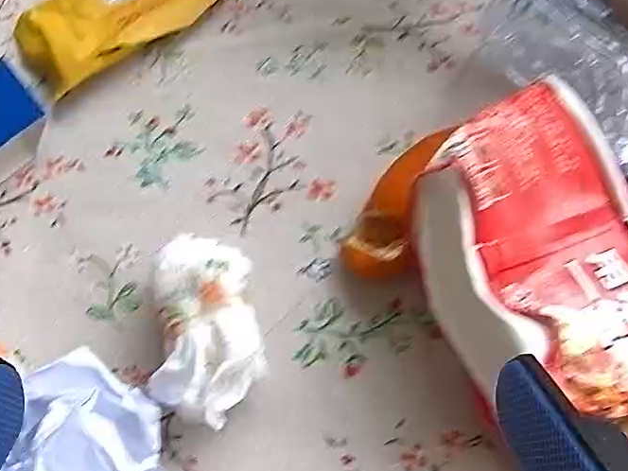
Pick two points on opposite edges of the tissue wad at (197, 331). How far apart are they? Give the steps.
True size ~ 3.1 cm
Edge pixels: (163, 331), (260, 333)
Apparent size = sqrt((260 - 163)**2 + (333 - 331)**2) = 97 px
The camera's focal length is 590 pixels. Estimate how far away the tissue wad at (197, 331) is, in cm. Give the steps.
Depth = focal length * true size / apparent size = 590 * 3.1 / 97 = 18.9 cm
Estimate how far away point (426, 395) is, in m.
0.194
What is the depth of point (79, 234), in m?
0.234
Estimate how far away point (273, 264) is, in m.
0.223
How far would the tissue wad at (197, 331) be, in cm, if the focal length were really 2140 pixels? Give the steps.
Depth = focal length * true size / apparent size = 2140 * 3.1 / 97 = 68.4 cm
